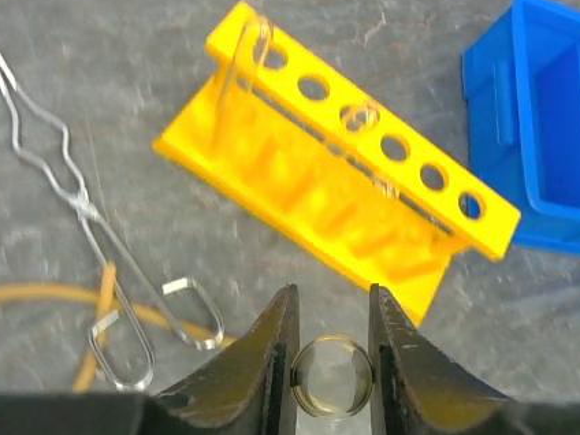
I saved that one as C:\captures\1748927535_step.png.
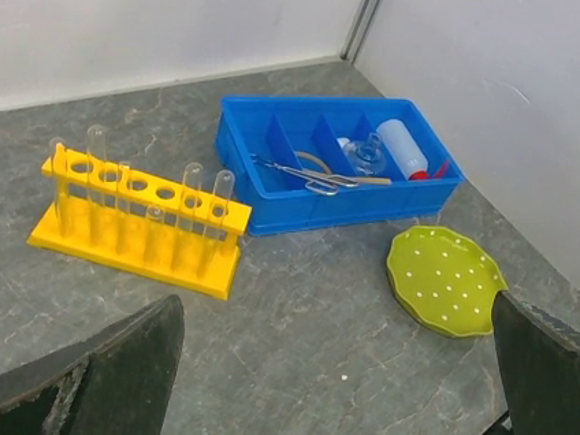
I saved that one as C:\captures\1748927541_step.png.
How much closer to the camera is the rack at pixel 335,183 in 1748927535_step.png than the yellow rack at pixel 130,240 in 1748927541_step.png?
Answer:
238 millimetres
